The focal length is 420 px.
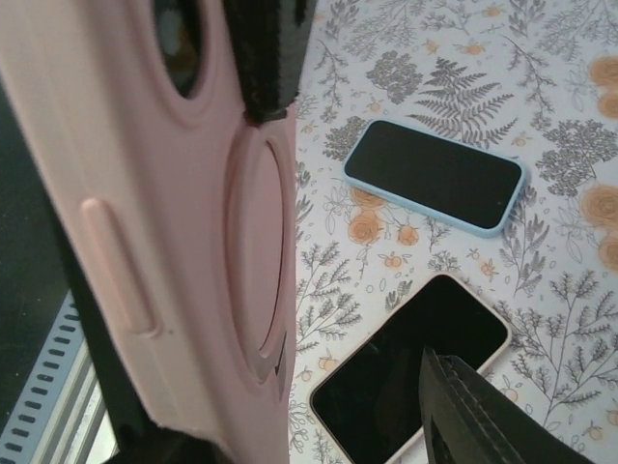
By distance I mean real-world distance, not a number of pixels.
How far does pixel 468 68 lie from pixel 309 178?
0.199m

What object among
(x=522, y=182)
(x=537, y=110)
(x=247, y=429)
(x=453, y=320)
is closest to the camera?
(x=247, y=429)

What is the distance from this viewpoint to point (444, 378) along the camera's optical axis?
0.084 meters

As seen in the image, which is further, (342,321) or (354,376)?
(342,321)

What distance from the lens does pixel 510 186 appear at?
0.336m

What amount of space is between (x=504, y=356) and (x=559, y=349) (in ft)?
0.127

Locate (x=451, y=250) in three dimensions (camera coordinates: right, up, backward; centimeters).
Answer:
(11.9, -1.6, -33.8)

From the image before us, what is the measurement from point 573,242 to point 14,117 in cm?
65.2

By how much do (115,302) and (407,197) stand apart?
32.6 cm

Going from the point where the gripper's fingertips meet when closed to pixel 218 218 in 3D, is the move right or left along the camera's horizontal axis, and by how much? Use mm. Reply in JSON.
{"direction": "left", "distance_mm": 21}

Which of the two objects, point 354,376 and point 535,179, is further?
point 535,179

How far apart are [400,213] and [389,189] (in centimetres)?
2.3

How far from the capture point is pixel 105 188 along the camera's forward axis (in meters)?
0.045

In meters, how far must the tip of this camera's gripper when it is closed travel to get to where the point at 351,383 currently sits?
0.224

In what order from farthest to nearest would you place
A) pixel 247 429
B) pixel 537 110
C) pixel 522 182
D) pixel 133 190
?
1. pixel 537 110
2. pixel 522 182
3. pixel 247 429
4. pixel 133 190

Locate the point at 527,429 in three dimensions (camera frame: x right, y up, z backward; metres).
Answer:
(0.033, -0.029, -0.059)

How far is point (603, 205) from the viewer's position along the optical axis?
32.1 cm

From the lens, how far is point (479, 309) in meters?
0.301

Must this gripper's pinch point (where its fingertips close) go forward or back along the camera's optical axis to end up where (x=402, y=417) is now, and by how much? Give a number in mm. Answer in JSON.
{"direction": "forward", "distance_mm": 190}

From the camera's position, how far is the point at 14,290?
1.408ft

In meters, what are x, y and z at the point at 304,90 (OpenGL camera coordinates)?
(-0.004, 0.155, -0.456)

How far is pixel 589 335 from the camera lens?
284 mm

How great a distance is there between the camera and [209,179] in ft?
0.185

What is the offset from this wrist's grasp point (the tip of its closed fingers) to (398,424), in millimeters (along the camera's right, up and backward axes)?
(55, -100, -189)

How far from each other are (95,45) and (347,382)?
29.9cm

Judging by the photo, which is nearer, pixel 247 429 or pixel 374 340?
pixel 247 429

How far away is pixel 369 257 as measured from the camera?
1.161 ft
